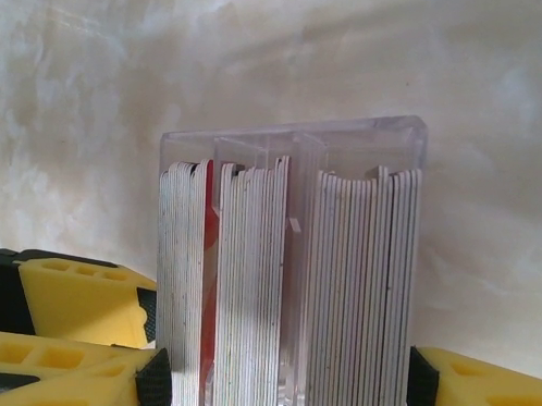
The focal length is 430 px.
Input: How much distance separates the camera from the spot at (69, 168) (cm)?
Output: 27.7 cm.
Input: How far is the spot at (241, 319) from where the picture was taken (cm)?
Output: 11.6 cm.
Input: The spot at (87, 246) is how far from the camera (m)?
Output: 0.267 m.
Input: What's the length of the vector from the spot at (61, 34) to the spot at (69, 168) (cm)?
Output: 8.7 cm.
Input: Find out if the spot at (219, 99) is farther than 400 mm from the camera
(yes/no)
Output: No.
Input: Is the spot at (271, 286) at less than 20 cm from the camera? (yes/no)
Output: Yes.
